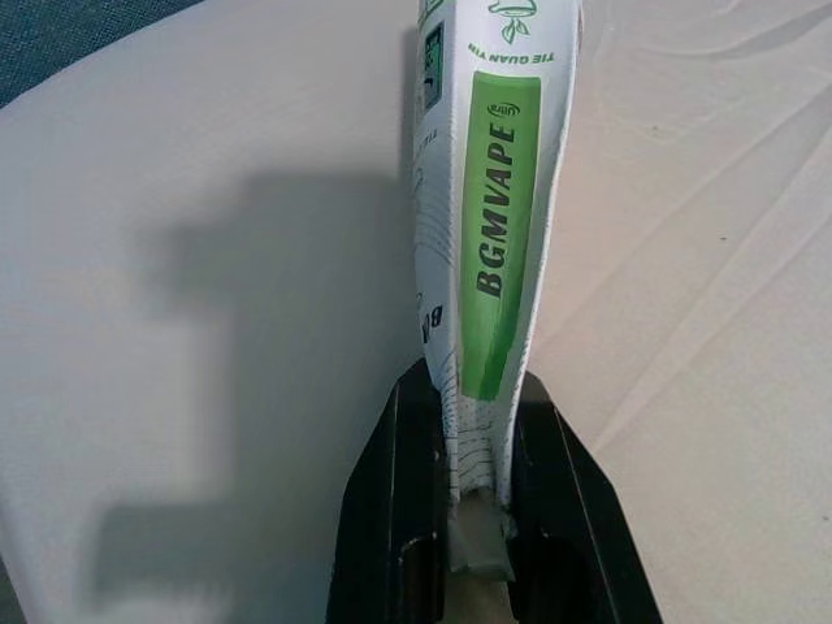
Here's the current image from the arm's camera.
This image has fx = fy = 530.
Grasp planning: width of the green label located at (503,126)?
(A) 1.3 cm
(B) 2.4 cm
A

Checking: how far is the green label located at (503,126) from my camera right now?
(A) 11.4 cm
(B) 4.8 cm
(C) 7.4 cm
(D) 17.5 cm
A

